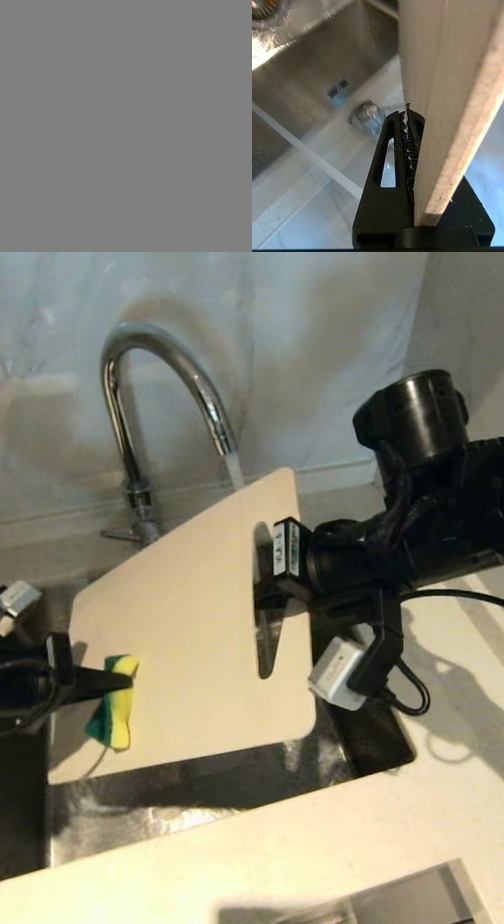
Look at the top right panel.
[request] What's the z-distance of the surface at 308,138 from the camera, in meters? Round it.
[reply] 0.43 meters
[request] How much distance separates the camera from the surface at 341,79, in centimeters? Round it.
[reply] 48 centimeters
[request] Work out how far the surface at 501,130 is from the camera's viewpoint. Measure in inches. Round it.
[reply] 21 inches
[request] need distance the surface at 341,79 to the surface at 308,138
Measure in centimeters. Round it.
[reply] 14 centimeters
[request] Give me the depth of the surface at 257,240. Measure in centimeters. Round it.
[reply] 44 centimeters
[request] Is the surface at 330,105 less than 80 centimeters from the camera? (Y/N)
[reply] Y
